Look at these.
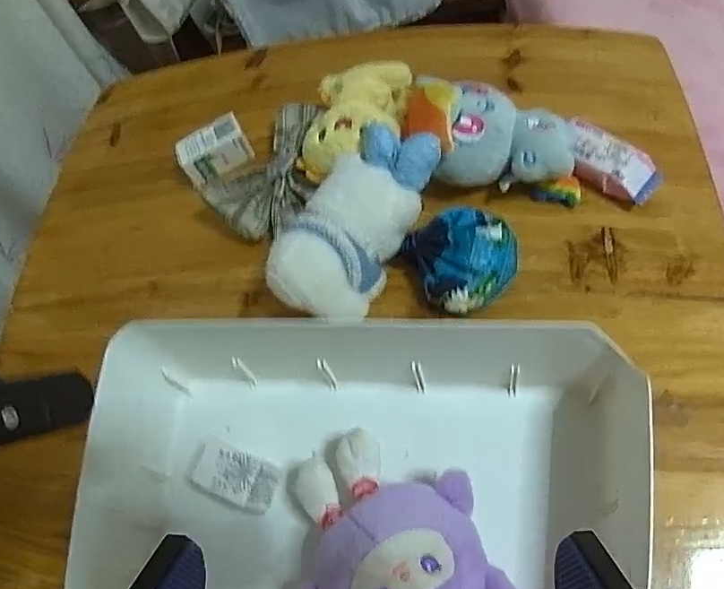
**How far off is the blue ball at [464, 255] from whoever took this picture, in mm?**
about 357mm

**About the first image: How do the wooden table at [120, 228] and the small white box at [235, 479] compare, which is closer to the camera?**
the small white box

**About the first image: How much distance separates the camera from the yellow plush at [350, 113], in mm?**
about 391mm

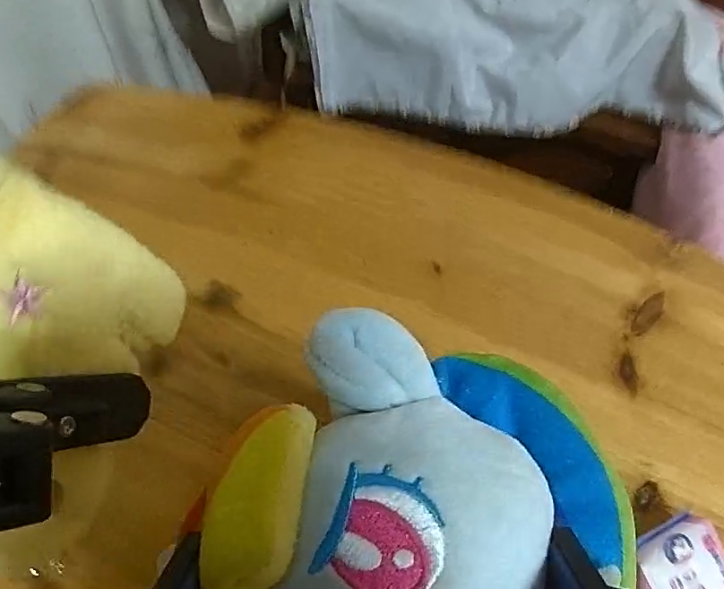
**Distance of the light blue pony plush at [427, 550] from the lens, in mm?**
about 91mm

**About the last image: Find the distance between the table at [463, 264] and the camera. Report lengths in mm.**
about 290mm

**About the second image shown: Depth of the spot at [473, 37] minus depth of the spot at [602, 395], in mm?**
about 349mm

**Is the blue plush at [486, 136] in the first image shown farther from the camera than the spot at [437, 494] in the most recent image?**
yes

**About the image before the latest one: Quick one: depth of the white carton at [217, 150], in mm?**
about 426mm

